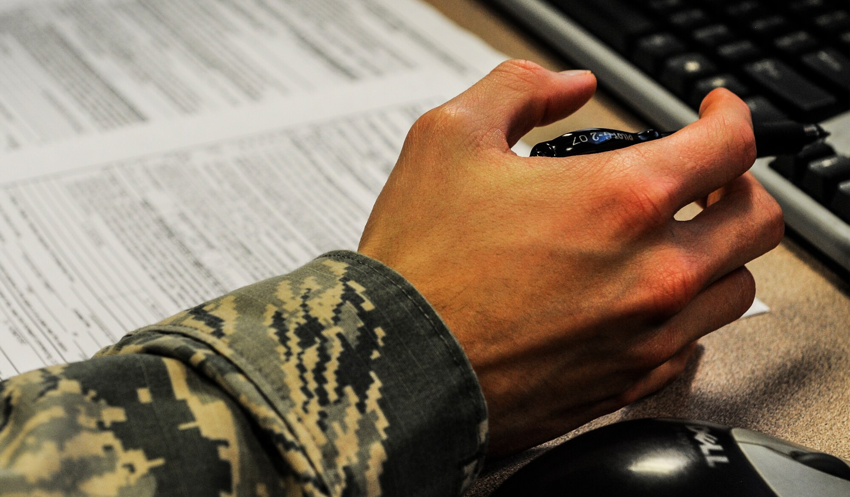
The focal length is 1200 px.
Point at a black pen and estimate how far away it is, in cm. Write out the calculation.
Position in the image: (623, 138)
Edge pixels: (531, 148), (827, 133)
Apparent span = √((827 − 531)² + (148 − 133)²) = 296 px
Physical span ≈ 8.8 cm
Depth = focal length × physical span / apparent span = 1200 × 8.8 / 296 = 35.7 cm
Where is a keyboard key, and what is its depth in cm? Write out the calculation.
Position in the image: (791, 89)
Edge pixels: (750, 63), (828, 113)
Apparent span = √((828 − 750)² + (113 − 63)²) = 93 px
Physical span ≈ 3.4 cm
Depth = focal length × physical span / apparent span = 1200 × 3.4 / 93 = 43.9 cm
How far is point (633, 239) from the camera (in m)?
0.317
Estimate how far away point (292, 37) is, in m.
0.544
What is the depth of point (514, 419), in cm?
32.0
